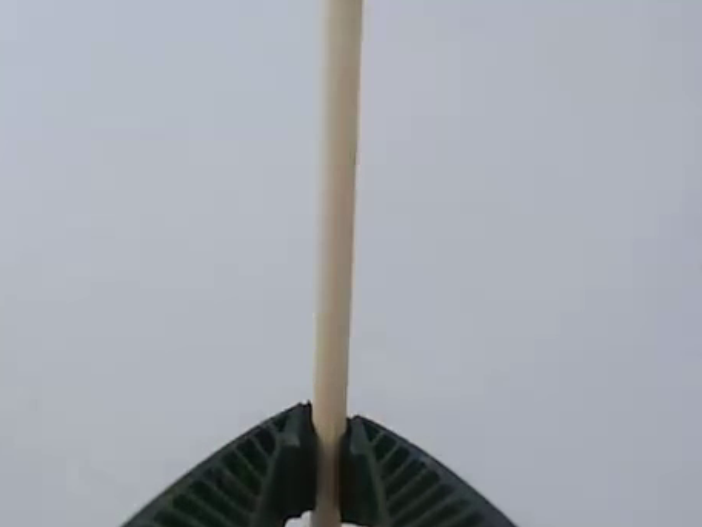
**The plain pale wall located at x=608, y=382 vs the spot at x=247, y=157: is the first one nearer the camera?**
Yes

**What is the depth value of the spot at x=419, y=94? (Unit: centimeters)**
36.9 cm

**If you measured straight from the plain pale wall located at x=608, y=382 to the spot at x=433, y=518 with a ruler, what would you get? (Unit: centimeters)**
26.5 cm

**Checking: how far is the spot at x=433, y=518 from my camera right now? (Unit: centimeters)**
9.5 cm

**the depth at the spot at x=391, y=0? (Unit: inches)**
14.7 in

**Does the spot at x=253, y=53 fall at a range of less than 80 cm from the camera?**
Yes

